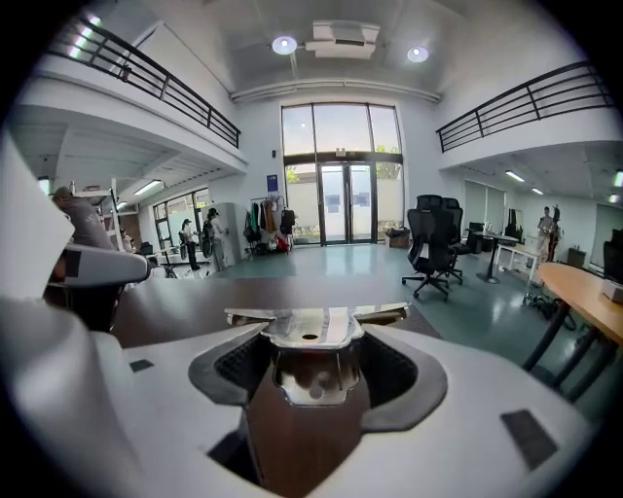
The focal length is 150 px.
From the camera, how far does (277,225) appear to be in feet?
12.144

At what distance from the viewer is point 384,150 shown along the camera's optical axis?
350.7cm

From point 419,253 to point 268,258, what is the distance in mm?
3228

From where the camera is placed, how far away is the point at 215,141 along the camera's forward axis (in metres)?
2.113

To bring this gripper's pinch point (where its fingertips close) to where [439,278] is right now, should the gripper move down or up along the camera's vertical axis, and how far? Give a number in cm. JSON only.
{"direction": "down", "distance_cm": 32.3}

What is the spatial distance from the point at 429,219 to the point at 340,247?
2.823m

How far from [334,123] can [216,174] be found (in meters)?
3.677

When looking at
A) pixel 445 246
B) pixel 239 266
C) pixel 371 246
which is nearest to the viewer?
pixel 445 246

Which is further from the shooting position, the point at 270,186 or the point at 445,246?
the point at 270,186

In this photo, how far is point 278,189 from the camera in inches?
143.23

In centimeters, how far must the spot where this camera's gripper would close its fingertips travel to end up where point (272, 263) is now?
332.4

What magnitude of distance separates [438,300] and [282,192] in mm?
3916

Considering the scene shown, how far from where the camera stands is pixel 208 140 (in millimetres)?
1970

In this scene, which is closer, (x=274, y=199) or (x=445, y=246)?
(x=445, y=246)

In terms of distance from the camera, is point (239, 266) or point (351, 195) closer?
point (239, 266)

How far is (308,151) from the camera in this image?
3.598 m

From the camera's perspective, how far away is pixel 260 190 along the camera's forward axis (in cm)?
364.4

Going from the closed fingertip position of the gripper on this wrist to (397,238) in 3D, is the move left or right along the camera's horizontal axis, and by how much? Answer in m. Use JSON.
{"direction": "right", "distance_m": 2.293}

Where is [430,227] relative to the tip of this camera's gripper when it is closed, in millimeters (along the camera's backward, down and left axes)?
(-1181, -311, -1222)

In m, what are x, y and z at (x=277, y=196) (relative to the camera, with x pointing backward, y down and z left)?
(-3.580, -1.414, 0.947)

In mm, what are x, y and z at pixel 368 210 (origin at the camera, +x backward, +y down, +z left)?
(-4040, -1201, -1569)

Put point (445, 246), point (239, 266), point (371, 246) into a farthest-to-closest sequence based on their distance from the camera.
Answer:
point (371, 246) > point (239, 266) > point (445, 246)

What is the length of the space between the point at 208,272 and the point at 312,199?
3.354 meters

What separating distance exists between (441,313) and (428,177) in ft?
13.272

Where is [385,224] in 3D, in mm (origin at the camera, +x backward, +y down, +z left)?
(-4094, -826, -2137)

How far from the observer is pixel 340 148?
3.566 meters

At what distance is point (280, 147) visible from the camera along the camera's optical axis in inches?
132.39
